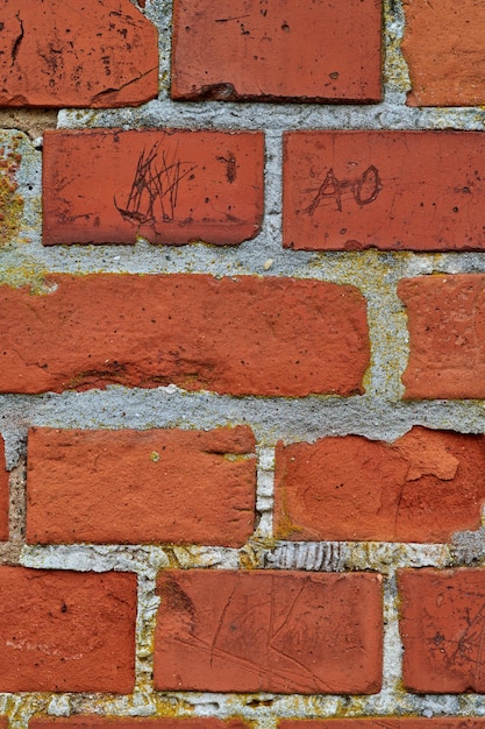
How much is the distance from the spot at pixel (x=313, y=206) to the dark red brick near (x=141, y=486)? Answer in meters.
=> 0.161m.
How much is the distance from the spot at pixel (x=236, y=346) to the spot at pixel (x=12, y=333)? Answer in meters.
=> 0.111m.
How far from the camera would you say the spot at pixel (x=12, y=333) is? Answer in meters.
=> 0.646m.
